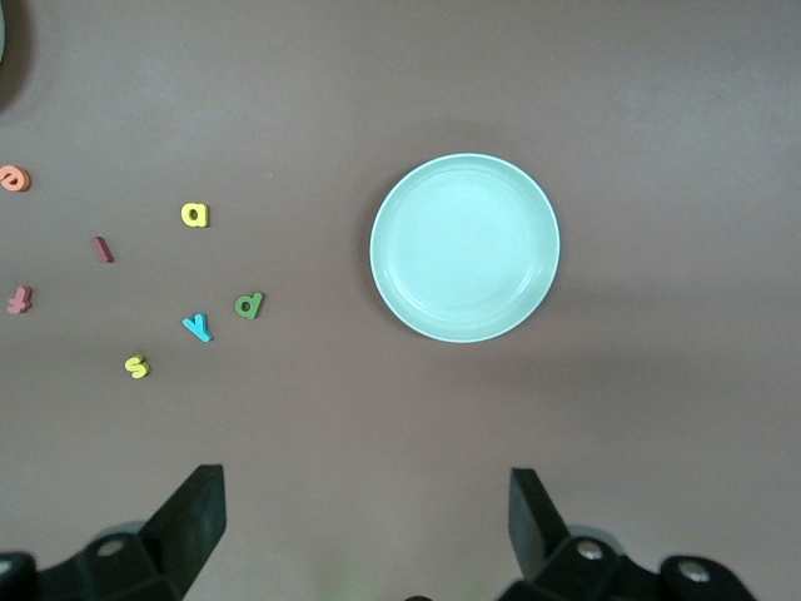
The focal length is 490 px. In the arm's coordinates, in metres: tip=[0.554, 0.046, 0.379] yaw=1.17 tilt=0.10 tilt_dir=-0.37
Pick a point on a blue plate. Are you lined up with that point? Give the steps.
Blue plate: at (466, 231)
Where the gripper would land: (388, 283)
Offset right in the image ~ 0.085 m
Offset up in the image ~ 0.053 m
Image right, in the arm's axes = (cos(yaw), sin(yaw)) = (cos(1.17), sin(1.17)) = (0.390, 0.921)
Image up, in the arm's axes = (-sin(yaw), cos(yaw)) = (-0.921, 0.390)
Move = offset right * image right + offset up * image up = 0.085 * (0.390, 0.921) + 0.053 * (-0.921, 0.390) = (-0.016, 0.099) m
Goal = tip + move = (0.554, 0.046) + (-0.016, 0.099) = (0.538, 0.145) m
Length of the move = sqrt((-0.016)**2 + 0.099**2) = 0.100 m
Lined up (within 0.02 m)? 0.100 >= 0.02, so no
